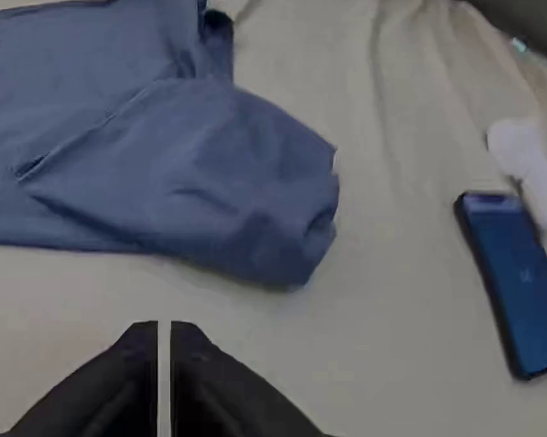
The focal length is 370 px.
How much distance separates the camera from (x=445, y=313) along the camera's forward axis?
21.8 cm

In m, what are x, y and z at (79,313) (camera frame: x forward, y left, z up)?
(0.181, 0.105, -0.057)

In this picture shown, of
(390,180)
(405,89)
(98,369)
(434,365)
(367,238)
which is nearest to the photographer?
(98,369)

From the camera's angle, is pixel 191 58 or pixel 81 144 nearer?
pixel 81 144

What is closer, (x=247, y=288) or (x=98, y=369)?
(x=98, y=369)

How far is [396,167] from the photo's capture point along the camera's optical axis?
0.297 metres

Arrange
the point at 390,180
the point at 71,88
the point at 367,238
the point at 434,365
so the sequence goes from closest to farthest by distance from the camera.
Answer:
the point at 434,365, the point at 367,238, the point at 390,180, the point at 71,88

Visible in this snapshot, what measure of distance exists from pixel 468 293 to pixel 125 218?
8.91 inches

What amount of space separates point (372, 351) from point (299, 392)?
0.154 ft

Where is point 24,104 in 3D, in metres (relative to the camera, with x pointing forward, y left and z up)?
(0.288, 0.241, 0.112)

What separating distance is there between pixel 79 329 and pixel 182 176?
0.109 metres

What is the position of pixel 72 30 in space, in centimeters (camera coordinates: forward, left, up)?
(41.0, 27.0, 26.6)

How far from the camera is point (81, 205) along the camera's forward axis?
8.00 inches

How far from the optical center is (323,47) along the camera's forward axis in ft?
1.414

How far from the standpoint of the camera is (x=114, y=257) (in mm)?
206

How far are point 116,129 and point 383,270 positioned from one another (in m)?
0.226

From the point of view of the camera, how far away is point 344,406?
178 millimetres

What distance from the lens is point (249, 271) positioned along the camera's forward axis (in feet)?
0.665

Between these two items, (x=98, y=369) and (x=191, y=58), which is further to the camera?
(x=191, y=58)

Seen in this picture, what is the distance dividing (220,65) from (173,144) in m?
0.156

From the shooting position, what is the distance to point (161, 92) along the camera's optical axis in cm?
29.2

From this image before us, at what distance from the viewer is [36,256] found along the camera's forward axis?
0.638 feet

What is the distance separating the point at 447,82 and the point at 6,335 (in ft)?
1.664
